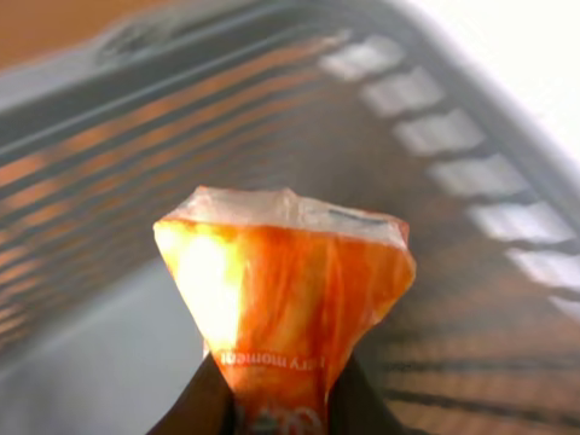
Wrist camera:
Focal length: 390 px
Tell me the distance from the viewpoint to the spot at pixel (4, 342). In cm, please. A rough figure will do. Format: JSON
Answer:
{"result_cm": 30}
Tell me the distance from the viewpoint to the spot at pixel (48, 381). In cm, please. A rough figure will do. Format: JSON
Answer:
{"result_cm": 31}
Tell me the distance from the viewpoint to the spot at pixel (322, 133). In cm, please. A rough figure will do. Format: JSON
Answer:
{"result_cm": 31}
